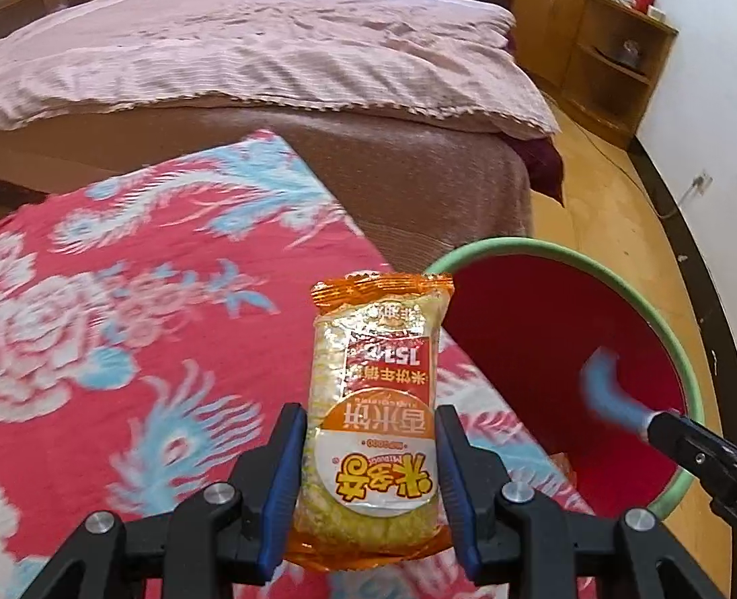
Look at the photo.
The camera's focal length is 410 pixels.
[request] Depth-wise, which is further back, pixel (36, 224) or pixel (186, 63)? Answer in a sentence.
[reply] Measured from the camera, the farther of pixel (36, 224) and pixel (186, 63) is pixel (186, 63).
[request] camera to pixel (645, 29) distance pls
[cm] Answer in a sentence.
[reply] The picture puts pixel (645, 29) at a depth of 154.7 cm.
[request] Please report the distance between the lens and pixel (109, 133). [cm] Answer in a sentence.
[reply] Measured from the camera, pixel (109, 133) is 72.3 cm away.
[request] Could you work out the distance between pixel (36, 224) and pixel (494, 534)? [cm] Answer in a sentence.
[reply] The Euclidean distance from pixel (36, 224) to pixel (494, 534) measures 38.0 cm.
